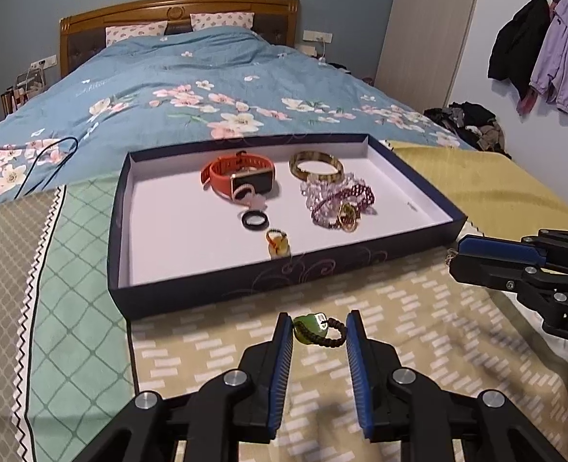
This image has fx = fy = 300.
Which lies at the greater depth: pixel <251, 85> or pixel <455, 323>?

Pixel <251, 85>

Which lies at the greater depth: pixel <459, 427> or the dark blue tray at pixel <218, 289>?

The dark blue tray at pixel <218, 289>

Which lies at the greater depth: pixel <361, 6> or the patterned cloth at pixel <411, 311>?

Pixel <361, 6>

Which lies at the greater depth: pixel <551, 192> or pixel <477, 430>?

Pixel <551, 192>

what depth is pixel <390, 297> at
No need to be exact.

21 cm

